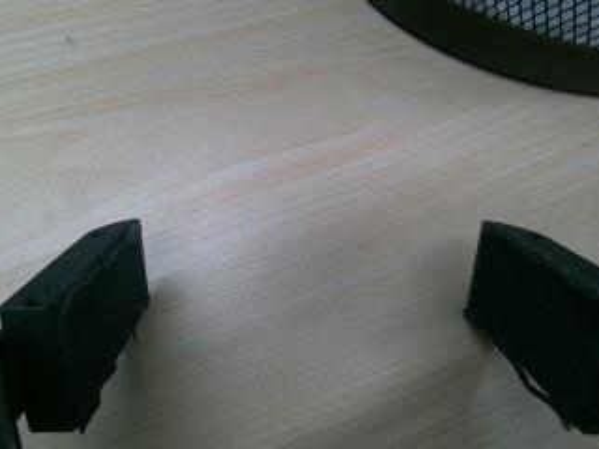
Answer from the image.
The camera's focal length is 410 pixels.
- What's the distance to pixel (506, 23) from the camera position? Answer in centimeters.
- 13.1 cm
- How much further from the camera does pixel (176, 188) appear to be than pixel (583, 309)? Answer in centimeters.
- 4.9 cm
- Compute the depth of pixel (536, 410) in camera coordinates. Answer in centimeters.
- 9.4 cm
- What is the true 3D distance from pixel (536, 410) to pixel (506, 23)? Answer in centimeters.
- 11.2 cm
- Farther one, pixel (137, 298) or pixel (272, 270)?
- pixel (272, 270)
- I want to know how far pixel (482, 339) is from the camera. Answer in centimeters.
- 10.0 cm
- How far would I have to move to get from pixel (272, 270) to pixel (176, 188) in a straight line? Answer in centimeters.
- 3.7 cm
